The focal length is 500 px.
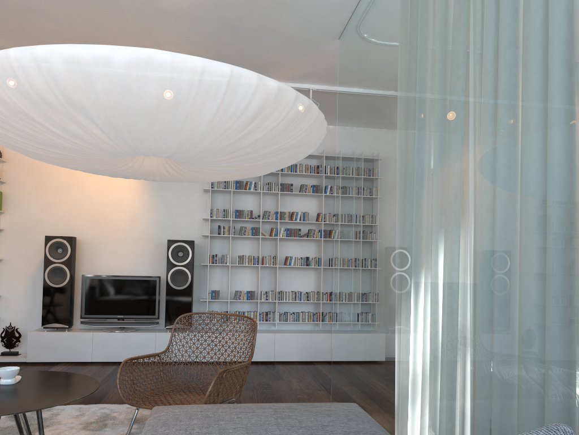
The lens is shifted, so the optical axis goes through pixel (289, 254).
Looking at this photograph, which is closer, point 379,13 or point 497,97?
point 497,97

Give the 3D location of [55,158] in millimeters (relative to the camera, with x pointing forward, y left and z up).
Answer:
(2015, 942, 390)

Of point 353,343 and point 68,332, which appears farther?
point 68,332

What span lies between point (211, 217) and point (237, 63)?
1.85 metres

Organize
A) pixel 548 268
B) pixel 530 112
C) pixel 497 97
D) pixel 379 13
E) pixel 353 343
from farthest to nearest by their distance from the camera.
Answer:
pixel 353 343 > pixel 379 13 > pixel 497 97 > pixel 530 112 > pixel 548 268

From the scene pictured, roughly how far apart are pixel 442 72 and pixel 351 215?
4.52ft

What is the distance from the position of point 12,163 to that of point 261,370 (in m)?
3.54

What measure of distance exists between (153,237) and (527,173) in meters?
4.82

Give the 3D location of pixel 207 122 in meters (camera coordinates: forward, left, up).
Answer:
(1.63, 0.27, 0.43)

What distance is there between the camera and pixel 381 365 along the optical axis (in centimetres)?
263

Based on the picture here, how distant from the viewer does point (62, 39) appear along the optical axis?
3.91 meters

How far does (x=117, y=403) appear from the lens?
375cm

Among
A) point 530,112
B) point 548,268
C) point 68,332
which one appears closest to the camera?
point 548,268

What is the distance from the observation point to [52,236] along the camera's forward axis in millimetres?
5240

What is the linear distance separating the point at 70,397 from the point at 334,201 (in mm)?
4392

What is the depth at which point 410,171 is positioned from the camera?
7.60ft

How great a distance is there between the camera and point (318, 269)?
5.96m

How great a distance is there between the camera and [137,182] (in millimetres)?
5699

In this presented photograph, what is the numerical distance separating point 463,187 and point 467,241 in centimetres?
20

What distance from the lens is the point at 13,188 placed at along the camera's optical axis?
18.0 ft

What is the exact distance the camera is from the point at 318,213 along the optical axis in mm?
5826

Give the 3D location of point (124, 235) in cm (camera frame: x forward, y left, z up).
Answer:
(566, 187, 22)

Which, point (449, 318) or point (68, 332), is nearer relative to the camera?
point (449, 318)
